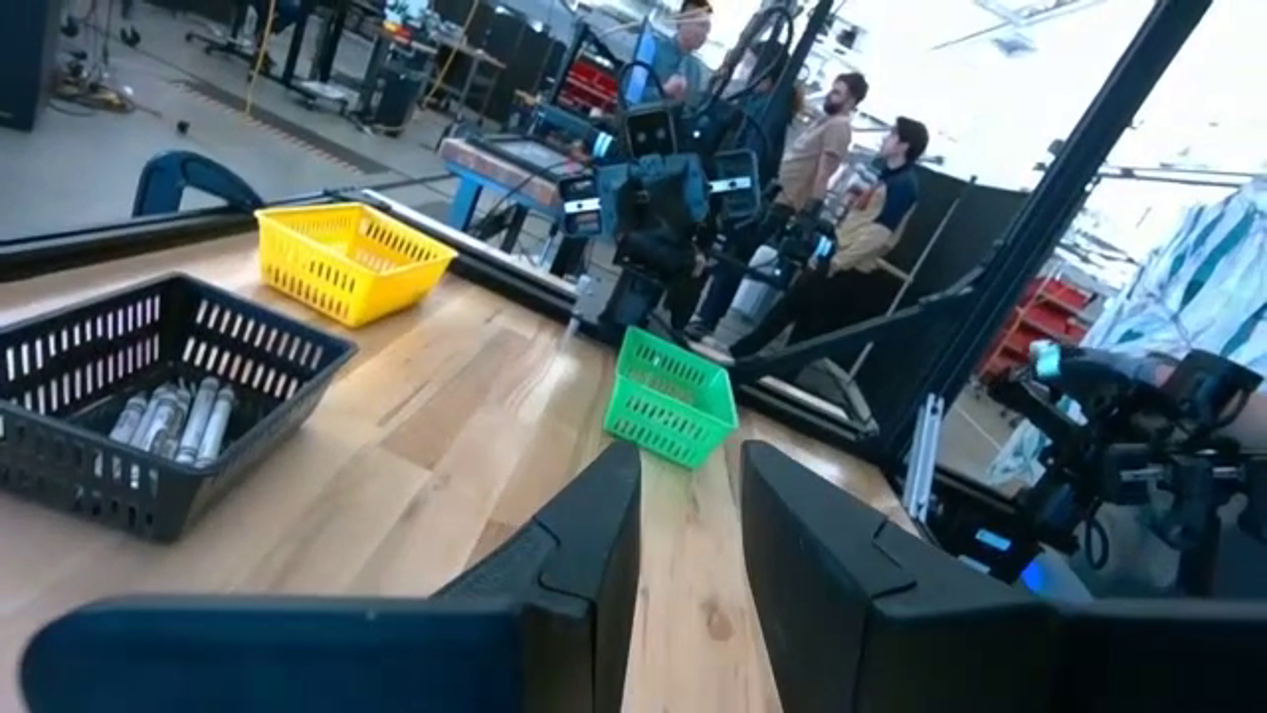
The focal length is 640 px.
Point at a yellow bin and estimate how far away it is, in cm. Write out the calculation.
Pixel: (327, 264)
Endpoints: (256, 212), (419, 297)
Span in pixels = sqrt((419 - 256)^2 + (297 - 212)^2) = 184 px
True span ≈ 14.5 cm
Distance from the camera = focal length * true span / span in pixels = 640 * 14.5 / 184 = 50.4 cm
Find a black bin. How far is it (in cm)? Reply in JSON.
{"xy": [165, 333], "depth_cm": 36.3}
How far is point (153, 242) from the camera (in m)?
0.48
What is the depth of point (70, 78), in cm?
321.2
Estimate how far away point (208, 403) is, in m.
0.35
